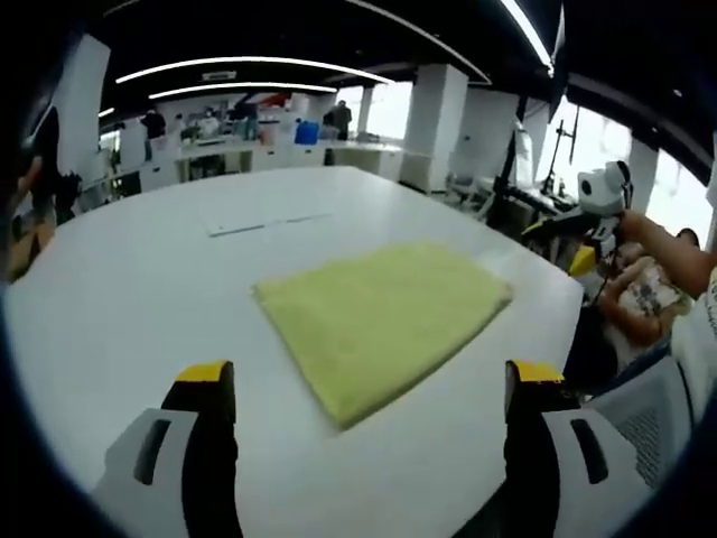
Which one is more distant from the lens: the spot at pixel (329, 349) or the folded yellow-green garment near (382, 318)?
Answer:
Farther: the folded yellow-green garment near (382, 318)
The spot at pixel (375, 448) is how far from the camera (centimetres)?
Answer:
I'd estimate 15.5 cm.
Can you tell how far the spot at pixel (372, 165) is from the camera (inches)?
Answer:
Close to 117.3 in.
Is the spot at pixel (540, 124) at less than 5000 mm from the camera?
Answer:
yes
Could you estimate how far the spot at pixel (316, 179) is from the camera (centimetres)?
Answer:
89.3 cm, roughly.
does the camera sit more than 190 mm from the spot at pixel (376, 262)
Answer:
yes
